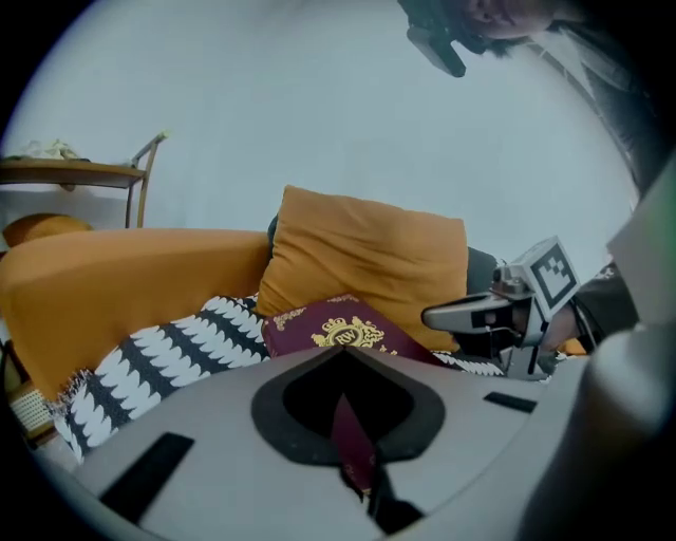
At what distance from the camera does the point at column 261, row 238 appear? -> 0.384 m
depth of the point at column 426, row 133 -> 0.462 m
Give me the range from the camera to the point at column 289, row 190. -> 0.372 m
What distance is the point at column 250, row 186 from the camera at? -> 0.592 m
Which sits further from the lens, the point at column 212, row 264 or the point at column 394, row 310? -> the point at column 394, row 310
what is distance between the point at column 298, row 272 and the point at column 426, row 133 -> 0.698 m
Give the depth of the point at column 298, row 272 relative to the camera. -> 0.295 m
